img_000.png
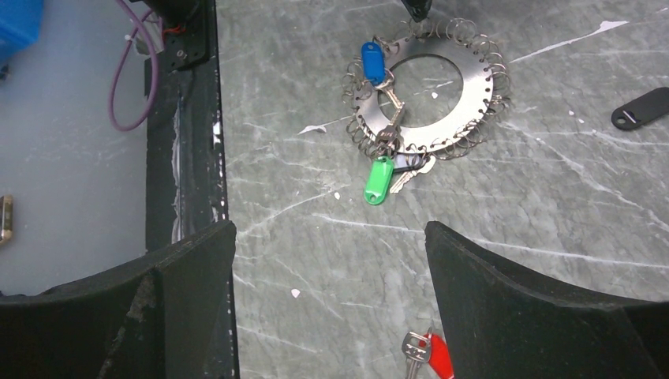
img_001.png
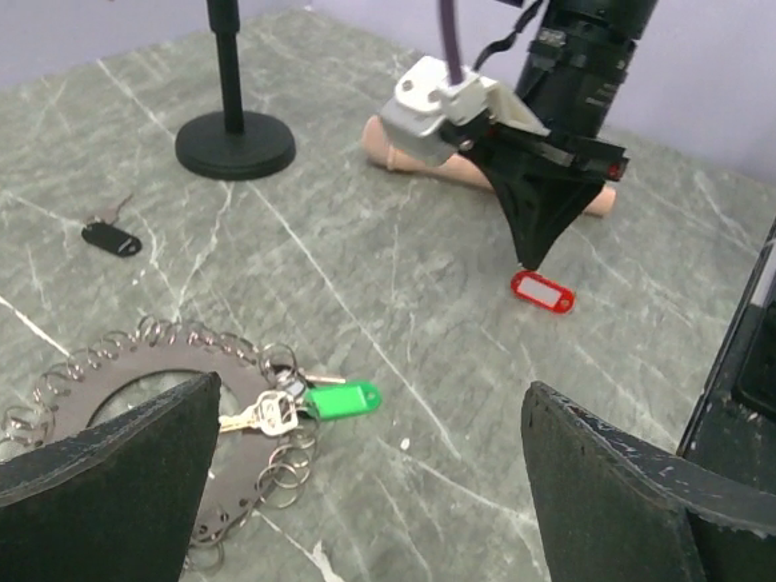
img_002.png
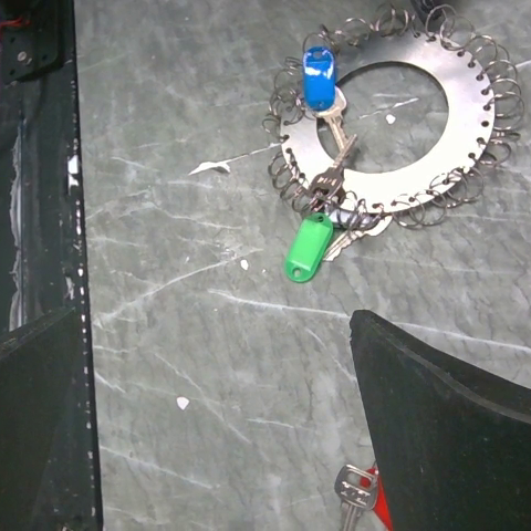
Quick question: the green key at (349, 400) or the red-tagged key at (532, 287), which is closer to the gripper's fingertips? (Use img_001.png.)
green key

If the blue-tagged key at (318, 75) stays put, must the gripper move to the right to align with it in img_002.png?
Yes

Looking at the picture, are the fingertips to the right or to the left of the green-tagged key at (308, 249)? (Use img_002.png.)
left

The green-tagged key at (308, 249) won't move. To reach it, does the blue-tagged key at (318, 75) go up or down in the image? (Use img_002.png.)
down

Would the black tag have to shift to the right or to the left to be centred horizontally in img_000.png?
left

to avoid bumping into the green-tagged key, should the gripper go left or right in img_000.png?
left

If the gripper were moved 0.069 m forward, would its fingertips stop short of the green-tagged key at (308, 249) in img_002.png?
Yes

